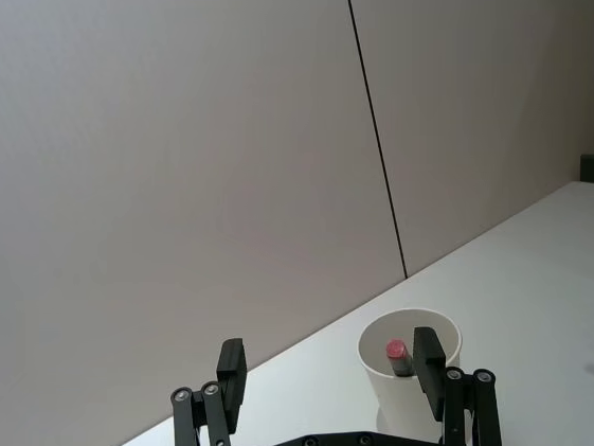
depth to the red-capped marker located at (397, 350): 295mm
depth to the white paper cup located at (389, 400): 334mm
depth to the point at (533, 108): 672mm
